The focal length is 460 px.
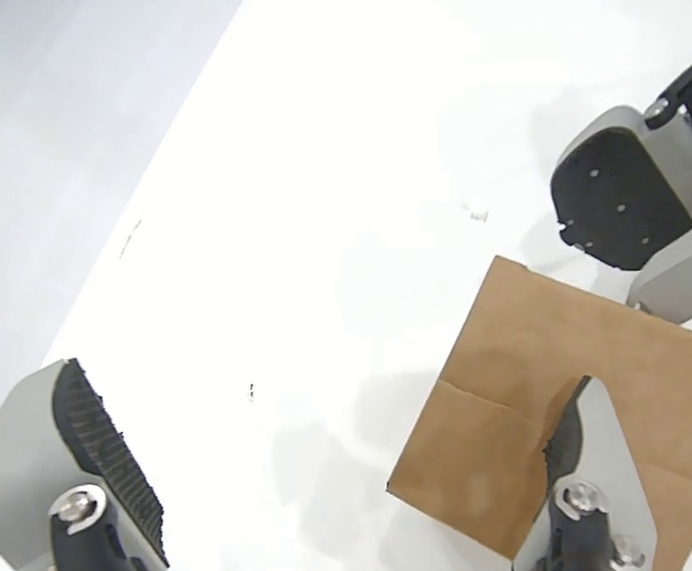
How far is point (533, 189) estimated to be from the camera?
263mm

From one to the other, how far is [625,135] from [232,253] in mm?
215

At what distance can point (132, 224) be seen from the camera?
325 mm

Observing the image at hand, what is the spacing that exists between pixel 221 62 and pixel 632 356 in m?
0.361

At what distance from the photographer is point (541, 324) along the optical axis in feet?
0.418

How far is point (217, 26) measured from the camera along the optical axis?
1.588m

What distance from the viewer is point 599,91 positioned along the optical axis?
0.282 m

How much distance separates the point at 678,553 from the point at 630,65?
0.280 metres

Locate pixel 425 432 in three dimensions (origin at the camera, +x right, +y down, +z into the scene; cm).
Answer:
(2.4, 4.4, 13.2)

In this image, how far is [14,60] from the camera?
181.6 centimetres

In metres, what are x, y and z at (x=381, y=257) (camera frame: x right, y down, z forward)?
(0.021, -0.015, 0.267)

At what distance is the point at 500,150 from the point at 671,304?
17.6 cm

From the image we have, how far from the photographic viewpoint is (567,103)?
28.3 centimetres

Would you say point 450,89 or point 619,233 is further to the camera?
point 450,89

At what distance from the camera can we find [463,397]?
0.425 feet

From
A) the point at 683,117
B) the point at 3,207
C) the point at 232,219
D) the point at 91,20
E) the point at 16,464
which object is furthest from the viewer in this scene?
the point at 91,20

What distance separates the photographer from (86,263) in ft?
4.106

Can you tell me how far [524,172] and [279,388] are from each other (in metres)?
0.184

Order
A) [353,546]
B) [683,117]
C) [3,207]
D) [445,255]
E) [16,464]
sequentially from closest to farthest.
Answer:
[16,464] → [683,117] → [353,546] → [445,255] → [3,207]

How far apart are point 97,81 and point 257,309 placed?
5.550 feet

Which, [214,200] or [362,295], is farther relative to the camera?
[214,200]

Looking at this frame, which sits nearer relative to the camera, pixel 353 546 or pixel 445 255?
pixel 353 546

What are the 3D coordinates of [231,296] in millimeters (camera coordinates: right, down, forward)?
(-69, 7, 279)
